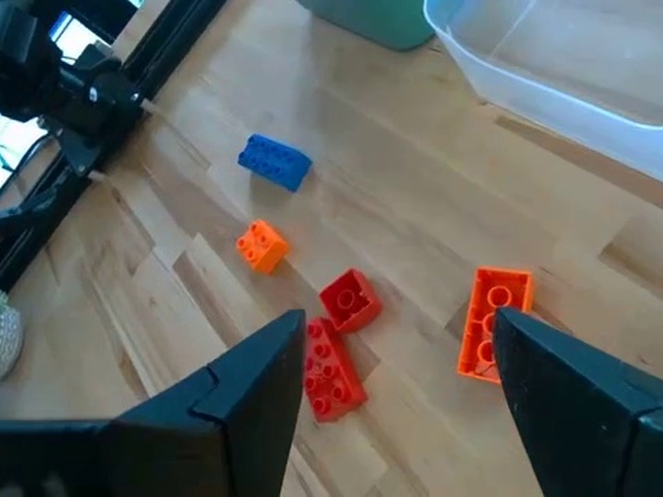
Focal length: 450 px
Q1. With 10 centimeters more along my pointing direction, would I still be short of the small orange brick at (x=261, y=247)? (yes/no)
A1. Yes

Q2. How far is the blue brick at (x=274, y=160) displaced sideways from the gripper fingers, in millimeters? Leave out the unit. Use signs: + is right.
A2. -88

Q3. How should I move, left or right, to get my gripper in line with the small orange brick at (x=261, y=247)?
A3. left

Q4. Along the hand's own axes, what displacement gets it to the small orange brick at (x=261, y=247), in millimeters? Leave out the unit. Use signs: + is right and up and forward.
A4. -93, -71, 246

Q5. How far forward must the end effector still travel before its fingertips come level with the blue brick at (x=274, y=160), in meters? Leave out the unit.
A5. 0.296

